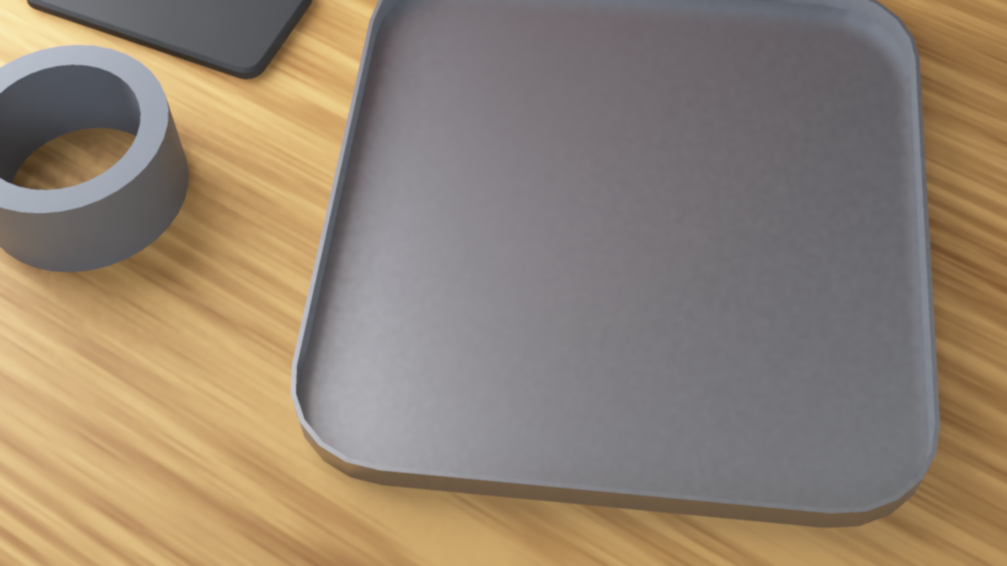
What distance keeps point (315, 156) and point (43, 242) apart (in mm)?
139

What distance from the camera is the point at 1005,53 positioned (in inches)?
29.73

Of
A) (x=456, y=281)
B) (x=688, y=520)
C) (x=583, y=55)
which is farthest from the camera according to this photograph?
(x=583, y=55)

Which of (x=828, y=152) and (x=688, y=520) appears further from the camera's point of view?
(x=828, y=152)

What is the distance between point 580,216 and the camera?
0.700 meters

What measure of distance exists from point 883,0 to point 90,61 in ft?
1.356

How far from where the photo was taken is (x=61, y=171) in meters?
0.725

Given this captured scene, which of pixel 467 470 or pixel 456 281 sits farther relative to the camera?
pixel 456 281

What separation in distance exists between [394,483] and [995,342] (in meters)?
0.280

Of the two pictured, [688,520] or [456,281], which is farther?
[456,281]

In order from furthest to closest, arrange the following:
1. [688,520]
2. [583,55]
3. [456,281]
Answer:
[583,55]
[456,281]
[688,520]

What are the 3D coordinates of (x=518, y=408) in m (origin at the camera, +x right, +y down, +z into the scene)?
(0.006, 0.056, 0.643)

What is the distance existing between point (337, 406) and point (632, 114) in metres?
0.217

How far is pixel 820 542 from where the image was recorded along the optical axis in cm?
60.8

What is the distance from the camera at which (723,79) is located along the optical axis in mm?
746

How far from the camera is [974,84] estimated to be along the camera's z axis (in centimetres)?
74.4

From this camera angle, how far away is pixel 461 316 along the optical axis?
67.0 centimetres

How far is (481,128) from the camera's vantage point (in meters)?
0.731

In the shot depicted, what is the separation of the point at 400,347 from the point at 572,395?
8.2cm

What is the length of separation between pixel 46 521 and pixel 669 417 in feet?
0.896

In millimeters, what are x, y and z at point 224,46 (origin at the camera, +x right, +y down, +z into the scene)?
(-146, -124, 758)

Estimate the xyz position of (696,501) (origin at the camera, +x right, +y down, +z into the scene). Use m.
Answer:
(0.081, 0.091, 0.605)

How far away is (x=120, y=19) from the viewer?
771mm
